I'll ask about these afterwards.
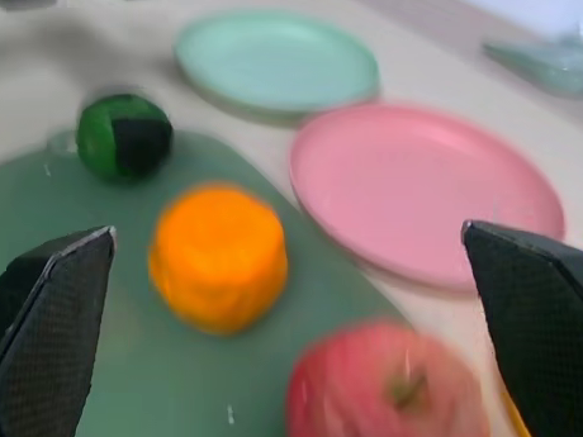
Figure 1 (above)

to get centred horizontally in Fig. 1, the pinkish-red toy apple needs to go left.
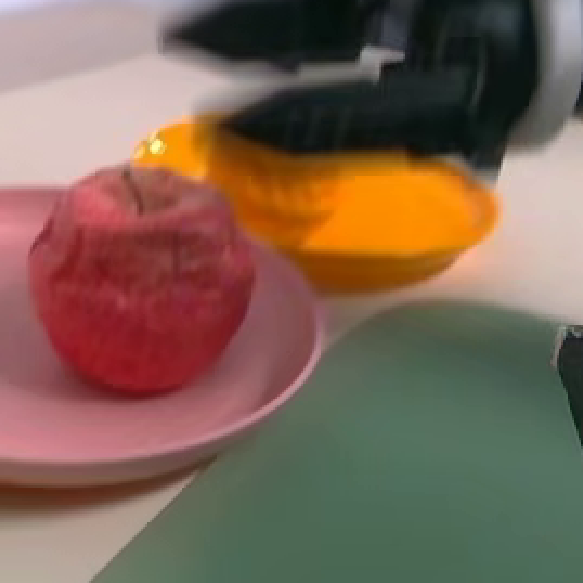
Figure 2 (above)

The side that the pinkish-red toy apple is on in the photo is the left.
